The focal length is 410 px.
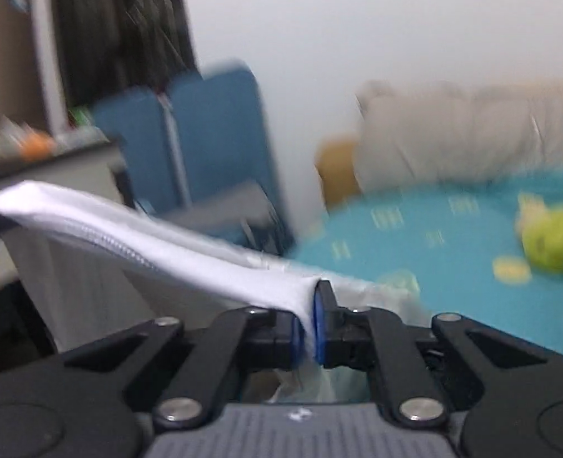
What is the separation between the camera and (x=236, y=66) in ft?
4.63

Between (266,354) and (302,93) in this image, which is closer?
(266,354)

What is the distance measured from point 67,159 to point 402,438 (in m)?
0.84

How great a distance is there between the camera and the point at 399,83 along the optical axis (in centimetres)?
124.8

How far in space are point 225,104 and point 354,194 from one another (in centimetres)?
58.2

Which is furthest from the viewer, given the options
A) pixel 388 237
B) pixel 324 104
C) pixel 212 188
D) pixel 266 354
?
pixel 212 188

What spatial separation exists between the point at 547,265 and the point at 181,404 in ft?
2.32

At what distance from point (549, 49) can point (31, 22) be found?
7.601ft

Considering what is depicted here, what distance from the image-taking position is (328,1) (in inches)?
48.75

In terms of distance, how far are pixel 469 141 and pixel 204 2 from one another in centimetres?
109.3

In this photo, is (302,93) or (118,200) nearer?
(118,200)

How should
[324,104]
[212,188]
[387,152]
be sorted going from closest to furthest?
[387,152]
[324,104]
[212,188]

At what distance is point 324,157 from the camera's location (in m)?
1.32

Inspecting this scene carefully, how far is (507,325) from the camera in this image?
0.48 meters

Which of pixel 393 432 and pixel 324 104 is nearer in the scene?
pixel 393 432

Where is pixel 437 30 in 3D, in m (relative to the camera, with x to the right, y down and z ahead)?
(0.499, -0.628, 1.147)

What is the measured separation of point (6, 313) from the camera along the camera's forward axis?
1279 mm

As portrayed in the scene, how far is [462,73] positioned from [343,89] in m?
0.40

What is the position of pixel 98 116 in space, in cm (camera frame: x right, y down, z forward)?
(-79.9, -46.9, 161.6)

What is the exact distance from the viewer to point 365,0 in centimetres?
119.4

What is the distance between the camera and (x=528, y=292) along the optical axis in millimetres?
540

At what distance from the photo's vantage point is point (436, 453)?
0.157 feet

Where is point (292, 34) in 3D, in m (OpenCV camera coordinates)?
(0.032, -0.671, 1.324)
